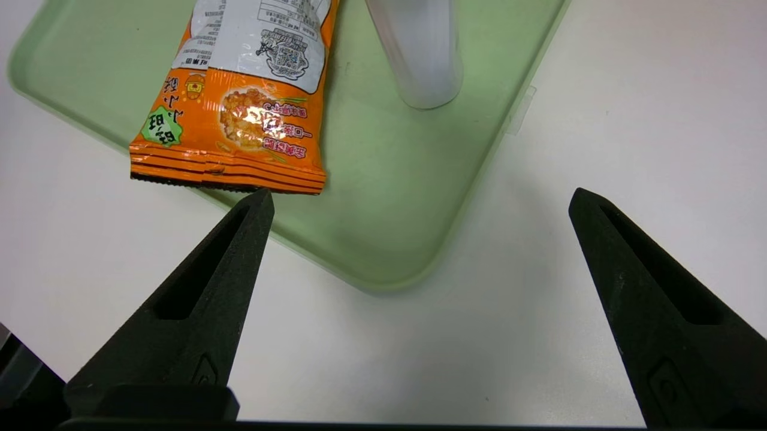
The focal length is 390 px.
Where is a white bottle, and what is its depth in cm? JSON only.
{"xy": [416, 26], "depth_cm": 15.5}
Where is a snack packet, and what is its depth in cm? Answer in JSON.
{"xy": [228, 136], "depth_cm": 20.6}
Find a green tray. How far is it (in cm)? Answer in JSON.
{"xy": [405, 156], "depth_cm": 22.0}
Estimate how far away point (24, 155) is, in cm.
29.6
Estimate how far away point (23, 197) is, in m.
0.287
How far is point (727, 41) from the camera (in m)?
0.197
